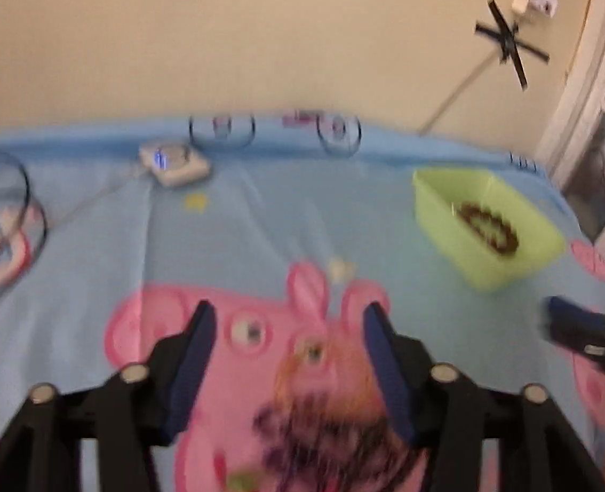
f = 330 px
In this picture, how far from the camera is the blue cloth at (230, 225)?
=> About 29.9 cm
In this picture, how far from the camera is the point at (287, 274)?
=> About 27.0 cm
In this picture, how far from the camera is the point at (376, 477)?
=> About 16.2 cm
In this picture, how far from the camera is the point at (367, 454)?
=> About 17.3 cm
In this picture, how far from the camera is the point at (183, 131)?
=> About 35.4 cm
In this picture, how far from the camera is the point at (156, 137)?
=> About 34.9 cm
Estimate how far from the lens the point at (357, 13) is.
=> About 33.7 cm
